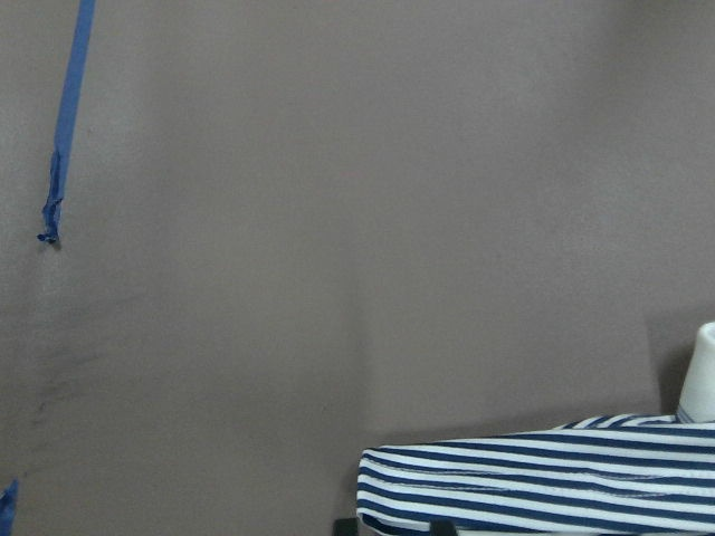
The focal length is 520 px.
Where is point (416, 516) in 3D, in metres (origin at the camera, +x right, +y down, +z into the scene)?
(0.022, 0.094, 0.198)

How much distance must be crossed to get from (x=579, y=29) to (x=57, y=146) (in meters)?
0.28

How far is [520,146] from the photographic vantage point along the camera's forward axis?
0.850 feet

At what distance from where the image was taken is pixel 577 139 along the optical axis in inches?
10.21

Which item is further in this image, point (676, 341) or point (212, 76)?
point (212, 76)

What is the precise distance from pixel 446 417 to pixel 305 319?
75mm

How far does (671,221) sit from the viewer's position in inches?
9.61

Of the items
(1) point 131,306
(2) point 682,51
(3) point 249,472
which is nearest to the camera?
(3) point 249,472

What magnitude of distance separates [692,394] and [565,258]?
7.6cm

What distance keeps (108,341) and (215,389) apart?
5.5cm

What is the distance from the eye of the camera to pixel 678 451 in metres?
0.20

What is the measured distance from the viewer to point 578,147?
0.846 ft

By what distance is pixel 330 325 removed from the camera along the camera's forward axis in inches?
9.27

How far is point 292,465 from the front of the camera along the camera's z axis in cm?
21.8

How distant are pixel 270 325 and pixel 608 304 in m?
0.15

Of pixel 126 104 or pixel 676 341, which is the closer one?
pixel 676 341

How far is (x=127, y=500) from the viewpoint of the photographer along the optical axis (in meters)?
0.22

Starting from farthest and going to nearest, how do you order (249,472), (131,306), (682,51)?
(682,51)
(131,306)
(249,472)

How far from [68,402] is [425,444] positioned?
0.16 meters

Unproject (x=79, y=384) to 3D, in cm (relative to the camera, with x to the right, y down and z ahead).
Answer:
(-12.4, 5.1, 23.2)

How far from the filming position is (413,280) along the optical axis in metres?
0.24

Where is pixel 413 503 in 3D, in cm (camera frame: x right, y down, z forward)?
(2.2, 9.0, 20.1)

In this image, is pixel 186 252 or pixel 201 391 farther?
pixel 186 252
